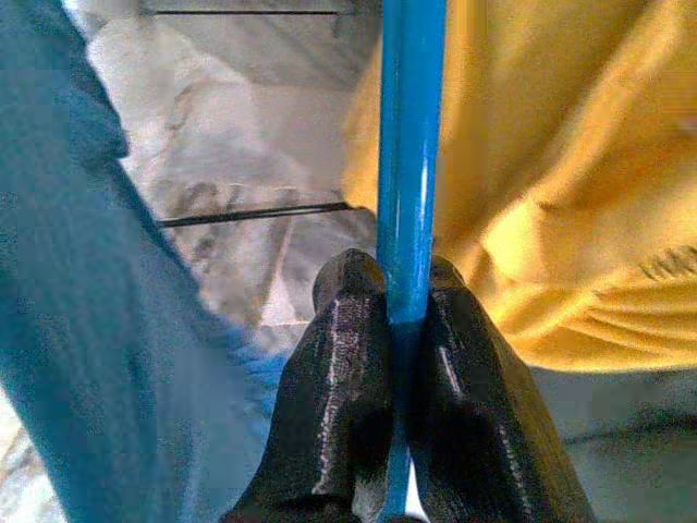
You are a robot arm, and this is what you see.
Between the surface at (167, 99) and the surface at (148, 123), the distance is 7.5 cm.
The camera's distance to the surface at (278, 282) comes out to 82.8 cm.
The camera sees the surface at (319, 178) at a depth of 92.9 cm.
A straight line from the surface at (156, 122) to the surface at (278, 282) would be 44.8 cm long.
